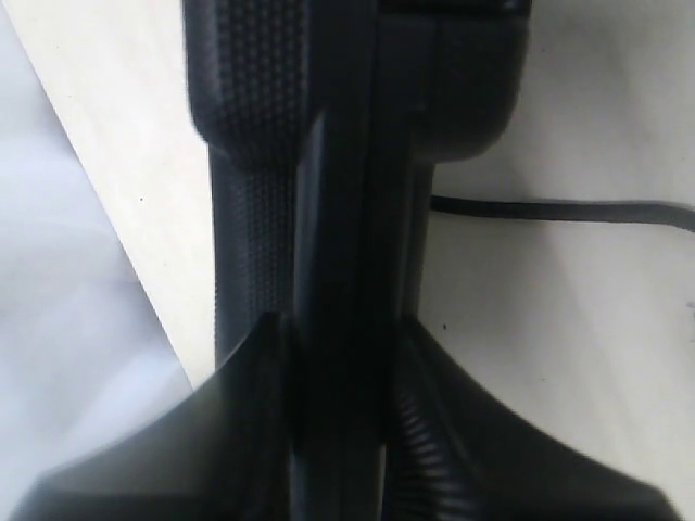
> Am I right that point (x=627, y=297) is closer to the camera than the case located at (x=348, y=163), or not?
no
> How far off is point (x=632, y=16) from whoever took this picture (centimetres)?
~15.2 centimetres
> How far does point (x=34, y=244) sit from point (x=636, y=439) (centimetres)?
~41.2 centimetres
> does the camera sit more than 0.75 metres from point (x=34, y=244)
no
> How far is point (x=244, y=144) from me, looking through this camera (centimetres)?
~9.9 centimetres
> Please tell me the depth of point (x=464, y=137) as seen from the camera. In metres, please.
~0.101 metres
